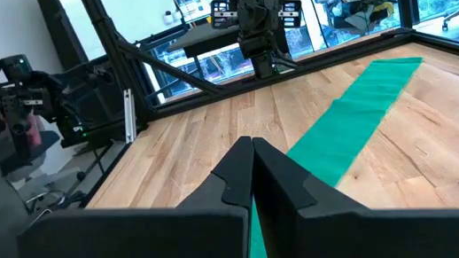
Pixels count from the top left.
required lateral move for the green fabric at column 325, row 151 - right
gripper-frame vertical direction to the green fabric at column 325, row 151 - down
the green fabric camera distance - 41.3 centimetres
